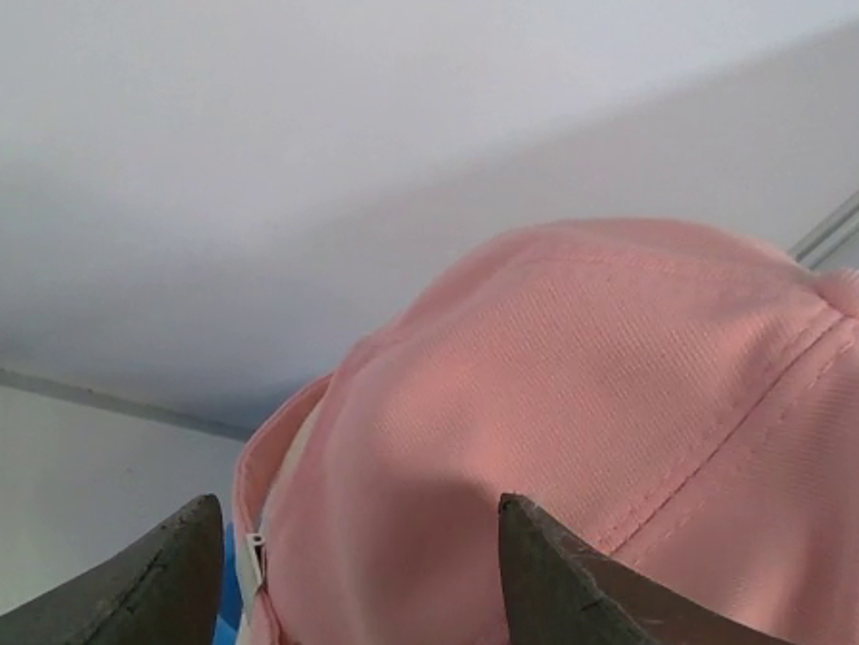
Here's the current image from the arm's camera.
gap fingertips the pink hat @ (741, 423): 9.1 cm
